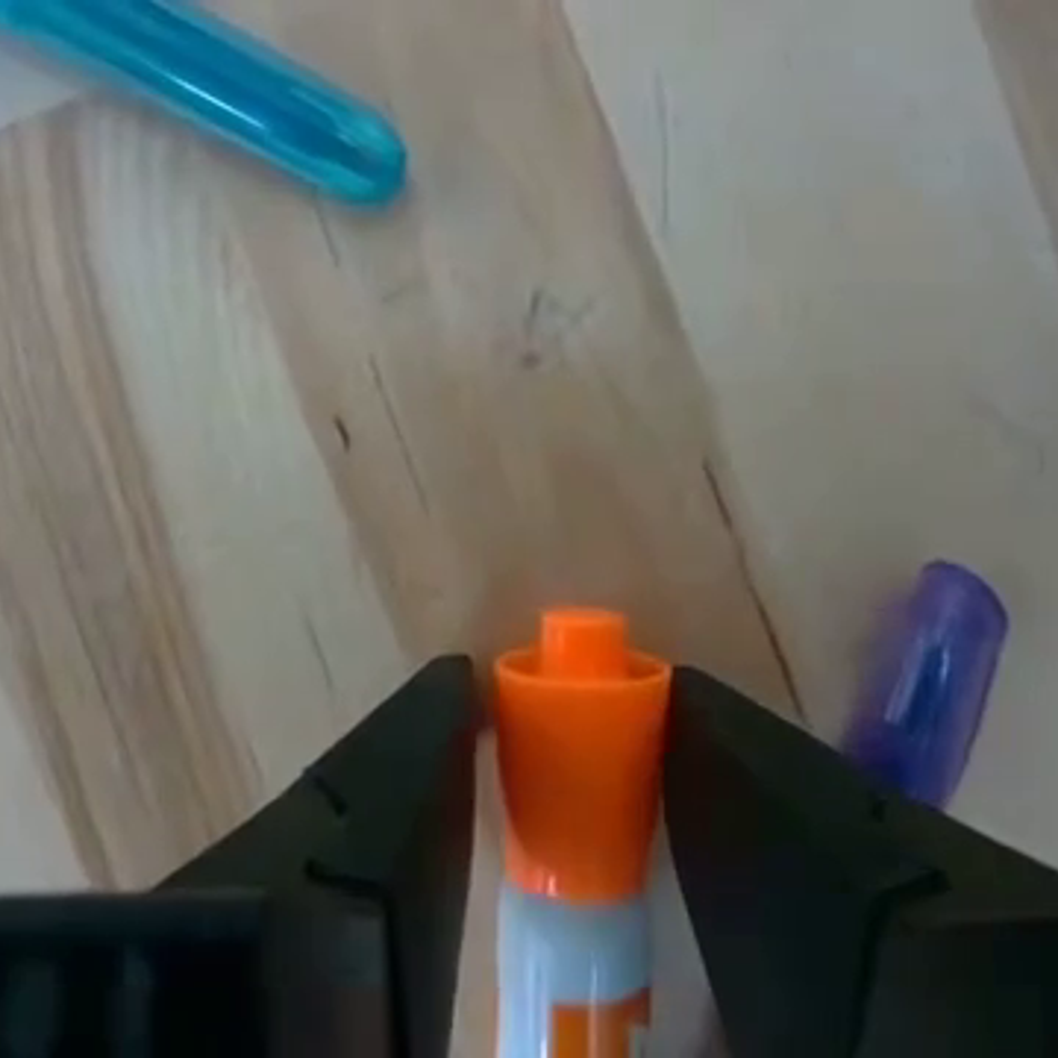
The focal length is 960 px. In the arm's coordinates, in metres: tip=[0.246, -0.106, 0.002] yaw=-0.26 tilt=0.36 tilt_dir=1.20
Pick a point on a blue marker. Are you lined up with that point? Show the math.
Blue marker: pixel (189, 89)
Spot straight below the gripper: (572, 703)
Gap right in the picture ≈ -0.041 m
Gap up in the picture ≈ 0.065 m
Picture right, in the arm's axes = (cos(yaw), sin(yaw)) = (cos(-0.26), sin(-0.26)) = (0.966, -0.257)
Picture up, in the arm's axes = (-sin(yaw), cos(yaw)) = (0.257, 0.966)
Move = gap right · picture right + gap up · picture up = -0.041 · (0.966, -0.257) + 0.065 · (0.257, 0.966) = (-0.023, 0.073) m
Goal = tip + move = (0.246, -0.106) + (-0.023, 0.073) = (0.223, -0.033) m
Distance to move = √((-0.023)² + 0.073²) = 0.077 m
Lined up (within 0.02 m)? 0.077 ≥ 0.02, so no
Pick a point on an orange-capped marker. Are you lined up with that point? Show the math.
Orange-capped marker: pixel (577, 780)
Spot straight below the gripper: (572, 703)
Gap right in the picture ≈ -0.001 m
Gap up in the picture ≈ -0.007 m
Picture right, in the arm's axes = (cos(yaw), sin(yaw)) = (cos(-0.26), sin(-0.26)) = (0.966, -0.257)
Picture up, in the arm's axes = (-sin(yaw), cos(yaw)) = (0.257, 0.966)
Move = gap right · picture right + gap up · picture up = -0.001 · (0.966, -0.257) + (-0.007) · (0.257, 0.966) = (-0.003, -0.007) m
Goal = tip + move = (0.246, -0.106) + (-0.003, -0.007) = (0.243, -0.113) m
Distance to move = √((-0.003)² + (-0.007)²) = 0.008 m
Lined up (within 0.02 m)? 0.008 < 0.02, so yes
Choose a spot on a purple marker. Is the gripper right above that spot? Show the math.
Purple marker: pixel (924, 677)
Spot straight below the gripper: (572, 703)
Gap right in the picture ≈ 0.039 m
Gap up in the picture ≈ 0.003 m
Picture right, in the arm's axes = (cos(yaw), sin(yaw)) = (cos(-0.26), sin(-0.26)) = (0.966, -0.257)
Picture up, in the arm's axes = (-sin(yaw), cos(yaw)) = (0.257, 0.966)
Move = gap right · picture right + gap up · picture up = 0.039 · (0.966, -0.257) + 0.003 · (0.257, 0.966) = (0.038, -0.007) m
Goal = tip + move = (0.246, -0.106) + (0.038, -0.007) = (0.284, -0.113) m
Distance to move = √(0.038² + (-0.007)²) = 0.039 m
Lined up (within 0.02 m)? 0.039 ≥ 0.02, so no
